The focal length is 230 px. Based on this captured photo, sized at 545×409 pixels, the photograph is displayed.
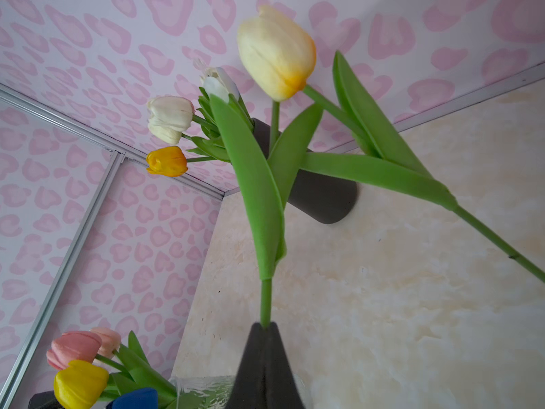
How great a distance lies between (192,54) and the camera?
38.9 centimetres

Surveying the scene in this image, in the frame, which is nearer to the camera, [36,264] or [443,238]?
[443,238]

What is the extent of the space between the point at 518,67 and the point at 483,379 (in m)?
0.335

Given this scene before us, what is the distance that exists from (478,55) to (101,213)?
96.0cm

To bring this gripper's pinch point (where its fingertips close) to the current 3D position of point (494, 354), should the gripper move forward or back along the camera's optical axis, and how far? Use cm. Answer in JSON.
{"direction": "forward", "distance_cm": 12.4}

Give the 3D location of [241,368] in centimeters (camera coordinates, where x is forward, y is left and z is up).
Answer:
(6.9, 1.0, -4.7)

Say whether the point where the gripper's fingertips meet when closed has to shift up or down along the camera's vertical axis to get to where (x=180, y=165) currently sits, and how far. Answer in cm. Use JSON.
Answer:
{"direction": "up", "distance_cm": 9.5}

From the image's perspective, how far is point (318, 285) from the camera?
0.399 metres

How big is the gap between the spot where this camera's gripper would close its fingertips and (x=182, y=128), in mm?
225

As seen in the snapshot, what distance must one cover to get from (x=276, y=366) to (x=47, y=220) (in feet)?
2.956

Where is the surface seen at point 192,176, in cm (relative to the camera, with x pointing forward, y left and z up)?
(89.8, 32.1, 10.4)

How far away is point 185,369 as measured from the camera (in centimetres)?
66.7

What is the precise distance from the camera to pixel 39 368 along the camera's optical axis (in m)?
0.617

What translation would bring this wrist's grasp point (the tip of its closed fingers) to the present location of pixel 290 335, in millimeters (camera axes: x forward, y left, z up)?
(314, -37, -167)

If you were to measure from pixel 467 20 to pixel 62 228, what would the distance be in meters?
0.993

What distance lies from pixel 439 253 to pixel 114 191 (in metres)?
0.895

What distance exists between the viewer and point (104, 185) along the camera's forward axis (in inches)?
28.56

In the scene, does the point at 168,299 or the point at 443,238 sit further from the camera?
the point at 168,299

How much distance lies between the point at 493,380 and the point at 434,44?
0.342 metres

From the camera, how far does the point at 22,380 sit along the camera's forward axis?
58.3 cm

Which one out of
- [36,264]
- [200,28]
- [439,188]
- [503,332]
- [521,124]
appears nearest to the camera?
[439,188]

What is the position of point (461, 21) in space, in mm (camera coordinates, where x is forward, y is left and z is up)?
(267, -211, 191)

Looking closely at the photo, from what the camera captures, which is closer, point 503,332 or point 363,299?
point 503,332

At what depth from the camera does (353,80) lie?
0.463 feet

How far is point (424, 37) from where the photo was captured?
0.289 metres

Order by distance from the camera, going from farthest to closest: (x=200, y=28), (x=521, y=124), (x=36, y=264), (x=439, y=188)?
(x=36, y=264), (x=200, y=28), (x=521, y=124), (x=439, y=188)

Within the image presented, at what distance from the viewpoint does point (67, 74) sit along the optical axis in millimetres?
518
